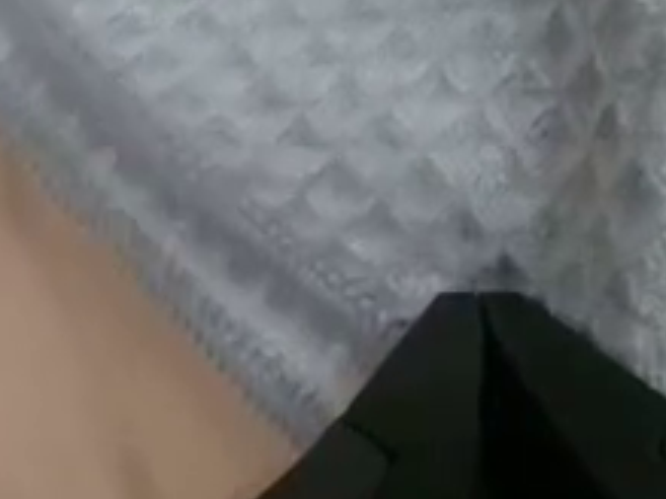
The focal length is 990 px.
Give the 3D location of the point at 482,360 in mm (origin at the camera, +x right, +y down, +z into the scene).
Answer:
(13, 10, 87)

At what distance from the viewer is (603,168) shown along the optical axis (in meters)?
0.101

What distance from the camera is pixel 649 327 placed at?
3.88 inches

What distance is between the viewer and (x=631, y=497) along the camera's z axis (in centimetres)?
6.3

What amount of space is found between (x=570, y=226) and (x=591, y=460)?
3.9 centimetres

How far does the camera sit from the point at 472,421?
0.075 metres

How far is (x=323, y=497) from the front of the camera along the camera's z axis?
0.210 ft

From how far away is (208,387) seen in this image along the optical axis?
140mm

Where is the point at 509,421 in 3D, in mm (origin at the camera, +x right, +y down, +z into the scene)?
(15, 15, 87)

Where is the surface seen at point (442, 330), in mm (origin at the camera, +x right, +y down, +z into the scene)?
(10, 7, 94)

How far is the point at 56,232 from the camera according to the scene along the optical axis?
0.156 m

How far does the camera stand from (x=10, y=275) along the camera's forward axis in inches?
6.38

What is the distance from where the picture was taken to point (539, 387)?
8.1 cm

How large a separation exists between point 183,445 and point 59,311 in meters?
0.031

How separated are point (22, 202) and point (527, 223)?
0.089 m
